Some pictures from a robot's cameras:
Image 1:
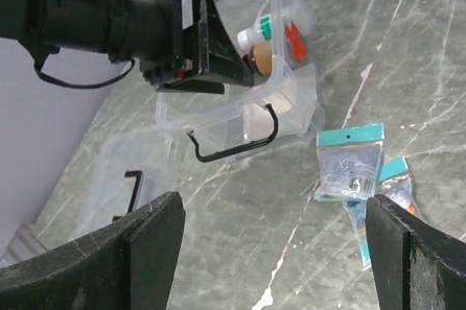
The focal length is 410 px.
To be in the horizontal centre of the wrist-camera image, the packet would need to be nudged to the left.
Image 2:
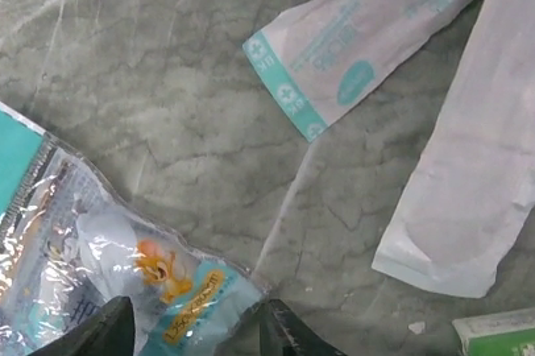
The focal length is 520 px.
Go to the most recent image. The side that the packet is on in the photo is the left.
